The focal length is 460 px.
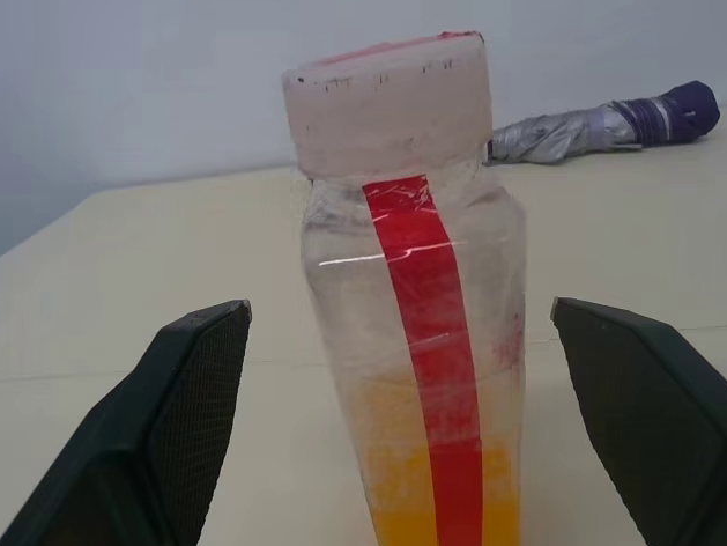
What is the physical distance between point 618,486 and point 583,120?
453 mm

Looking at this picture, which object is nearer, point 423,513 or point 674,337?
point 674,337

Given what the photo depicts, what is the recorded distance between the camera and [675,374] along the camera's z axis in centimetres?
6.5

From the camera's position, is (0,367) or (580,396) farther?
(0,367)

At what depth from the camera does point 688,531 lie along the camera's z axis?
62 mm

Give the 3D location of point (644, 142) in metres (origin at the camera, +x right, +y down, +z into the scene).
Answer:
(0.277, -0.129, 0.446)

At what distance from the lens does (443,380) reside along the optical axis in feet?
0.291

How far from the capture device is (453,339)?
3.37 inches

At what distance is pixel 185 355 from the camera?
6.9cm

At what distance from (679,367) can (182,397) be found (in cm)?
7.2

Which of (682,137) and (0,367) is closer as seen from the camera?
(0,367)

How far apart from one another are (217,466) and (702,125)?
527mm

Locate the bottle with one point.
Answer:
[409,341]

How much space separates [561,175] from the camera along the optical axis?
433mm

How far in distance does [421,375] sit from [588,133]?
1.468 feet

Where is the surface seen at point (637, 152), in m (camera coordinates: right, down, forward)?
(0.273, -0.121, 0.450)

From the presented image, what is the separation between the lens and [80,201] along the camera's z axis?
2.194ft

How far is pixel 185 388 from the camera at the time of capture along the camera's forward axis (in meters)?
0.067
